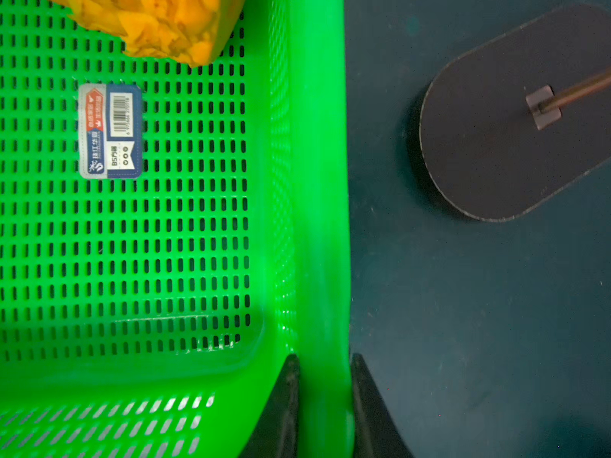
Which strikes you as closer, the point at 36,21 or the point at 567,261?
the point at 36,21

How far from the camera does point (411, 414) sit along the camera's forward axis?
0.201m

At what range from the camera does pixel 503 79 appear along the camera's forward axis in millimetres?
191

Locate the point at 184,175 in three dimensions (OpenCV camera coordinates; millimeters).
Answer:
(-79, -33, 173)

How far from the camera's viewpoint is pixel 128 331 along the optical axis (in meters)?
0.175

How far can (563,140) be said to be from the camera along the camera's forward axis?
0.195 meters

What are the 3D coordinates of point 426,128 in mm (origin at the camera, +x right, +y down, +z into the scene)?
(90, -70, 185)

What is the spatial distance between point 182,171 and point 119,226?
5.1 centimetres

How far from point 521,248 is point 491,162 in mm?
79

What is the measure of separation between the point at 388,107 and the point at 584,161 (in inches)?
6.62

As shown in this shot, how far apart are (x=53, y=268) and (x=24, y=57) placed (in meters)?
0.122

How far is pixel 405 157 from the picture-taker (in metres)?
0.201

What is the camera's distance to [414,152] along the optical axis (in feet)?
0.629

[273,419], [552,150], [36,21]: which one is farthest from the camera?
[552,150]

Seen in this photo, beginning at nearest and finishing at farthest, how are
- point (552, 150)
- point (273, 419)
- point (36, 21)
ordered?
point (273, 419) → point (36, 21) → point (552, 150)

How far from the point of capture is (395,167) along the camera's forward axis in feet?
0.659

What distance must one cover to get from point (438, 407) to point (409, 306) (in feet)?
0.265

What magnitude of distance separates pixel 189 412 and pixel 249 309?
0.063 meters

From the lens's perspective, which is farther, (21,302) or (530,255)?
(530,255)

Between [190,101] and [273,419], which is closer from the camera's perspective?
[273,419]

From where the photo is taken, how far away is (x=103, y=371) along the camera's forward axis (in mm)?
174

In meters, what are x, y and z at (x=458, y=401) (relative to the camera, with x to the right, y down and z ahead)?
(0.125, 0.131, 0.206)

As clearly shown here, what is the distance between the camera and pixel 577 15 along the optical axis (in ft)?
0.643
